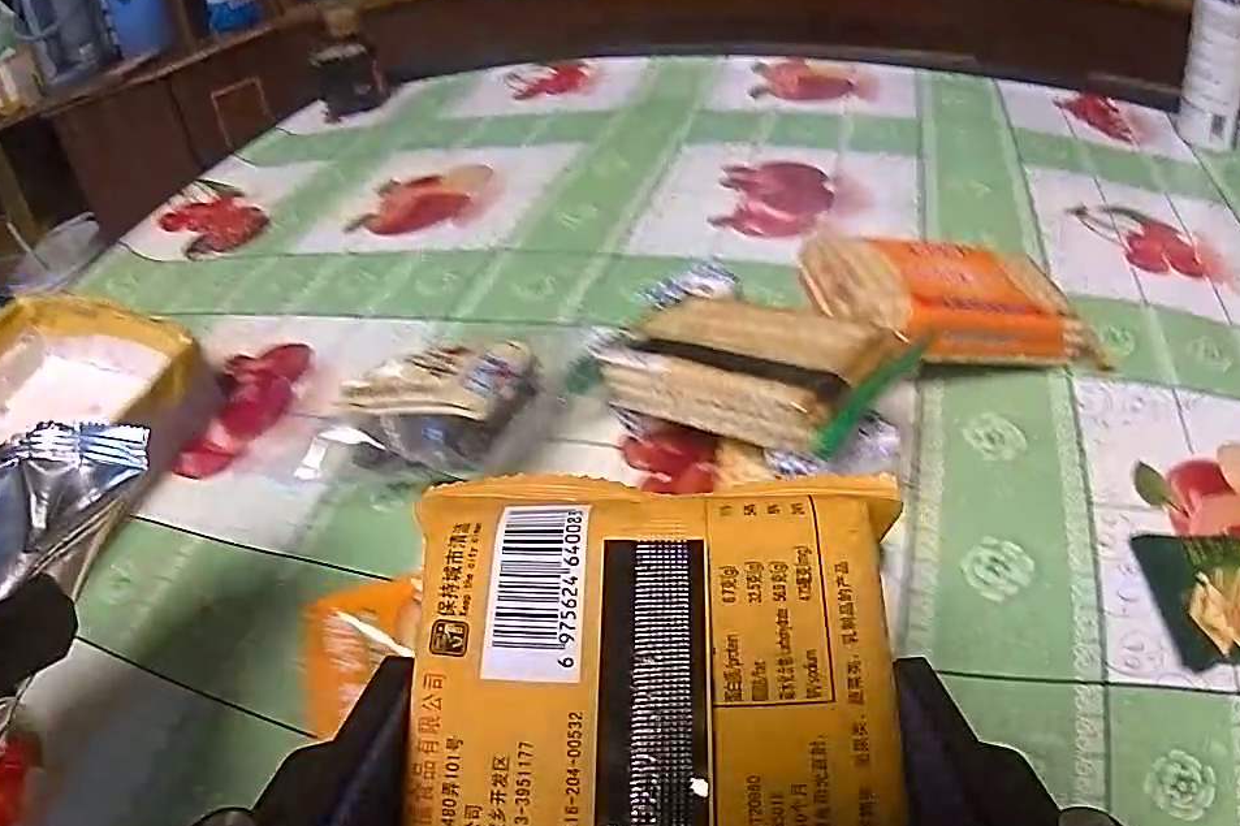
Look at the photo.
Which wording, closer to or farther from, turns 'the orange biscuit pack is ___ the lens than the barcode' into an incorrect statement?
closer to
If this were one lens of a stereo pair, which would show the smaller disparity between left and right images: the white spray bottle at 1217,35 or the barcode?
the white spray bottle
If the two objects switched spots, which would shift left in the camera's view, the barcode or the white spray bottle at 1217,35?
the white spray bottle
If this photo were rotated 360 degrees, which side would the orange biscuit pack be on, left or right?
right
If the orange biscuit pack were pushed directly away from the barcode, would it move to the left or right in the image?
right
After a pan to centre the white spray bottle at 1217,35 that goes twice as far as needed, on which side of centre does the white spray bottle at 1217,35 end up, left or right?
left
